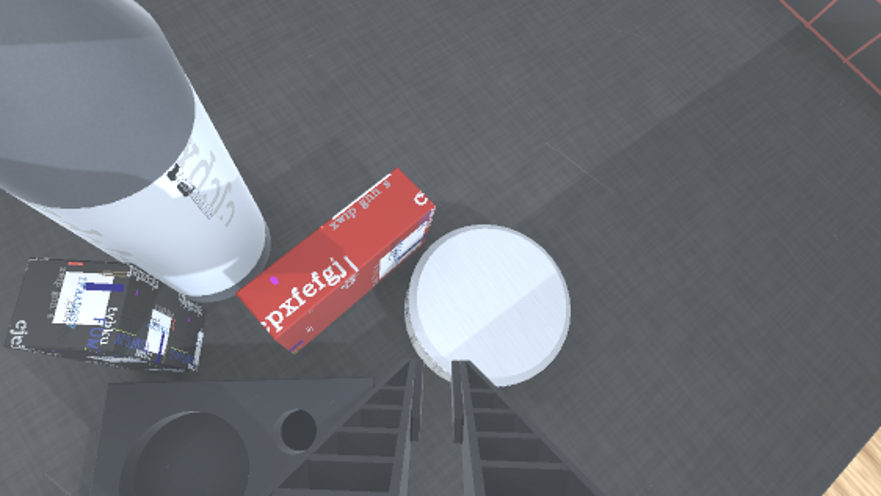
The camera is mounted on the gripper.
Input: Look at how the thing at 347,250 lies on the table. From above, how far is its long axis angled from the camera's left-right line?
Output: 44°
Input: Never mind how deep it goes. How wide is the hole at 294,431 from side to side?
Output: 20 mm
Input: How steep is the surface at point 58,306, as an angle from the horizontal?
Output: 0°
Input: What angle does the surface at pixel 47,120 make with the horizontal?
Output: 65°
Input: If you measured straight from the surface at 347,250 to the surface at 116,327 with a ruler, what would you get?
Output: 93 mm
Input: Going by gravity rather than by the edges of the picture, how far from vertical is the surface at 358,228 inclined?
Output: 90°
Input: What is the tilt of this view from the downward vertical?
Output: 21°
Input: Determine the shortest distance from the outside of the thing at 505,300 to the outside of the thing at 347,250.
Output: 9 mm
